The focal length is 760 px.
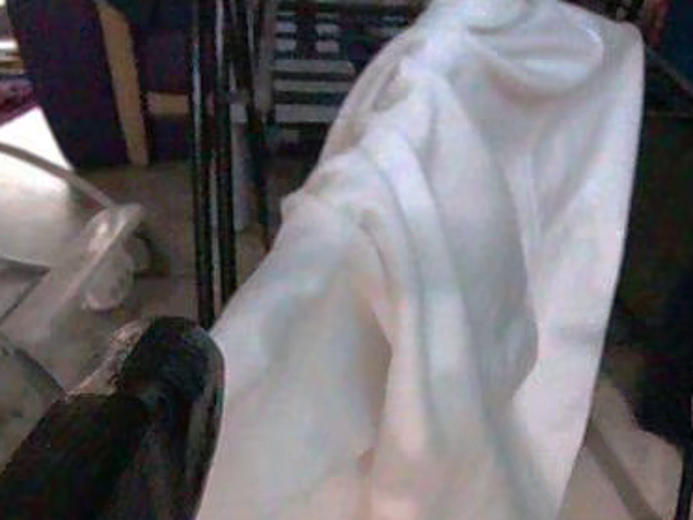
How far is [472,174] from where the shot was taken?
22.1 centimetres

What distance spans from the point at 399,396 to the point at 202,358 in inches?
4.71

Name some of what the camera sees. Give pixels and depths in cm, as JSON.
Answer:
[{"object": "shirt", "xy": [446, 291], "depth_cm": 20.2}]

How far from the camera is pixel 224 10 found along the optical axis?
741mm

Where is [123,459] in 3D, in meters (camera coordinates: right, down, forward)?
(-0.019, 0.018, 0.067)

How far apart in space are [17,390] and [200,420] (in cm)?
112.2

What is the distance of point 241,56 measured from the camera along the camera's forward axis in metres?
0.801

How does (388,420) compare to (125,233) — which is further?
(125,233)

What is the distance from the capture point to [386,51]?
219 millimetres

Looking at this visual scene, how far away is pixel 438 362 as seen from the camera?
8.06 inches

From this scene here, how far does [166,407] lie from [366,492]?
15.8 centimetres

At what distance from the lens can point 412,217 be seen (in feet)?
0.643

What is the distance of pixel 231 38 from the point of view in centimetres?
76.1

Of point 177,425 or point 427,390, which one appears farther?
point 427,390

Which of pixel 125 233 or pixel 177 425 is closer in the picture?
pixel 177 425

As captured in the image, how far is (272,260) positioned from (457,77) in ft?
0.261

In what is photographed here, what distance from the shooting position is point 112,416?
71 millimetres

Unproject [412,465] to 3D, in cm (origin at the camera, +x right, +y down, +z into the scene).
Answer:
(1.9, 5.8, 21.0)
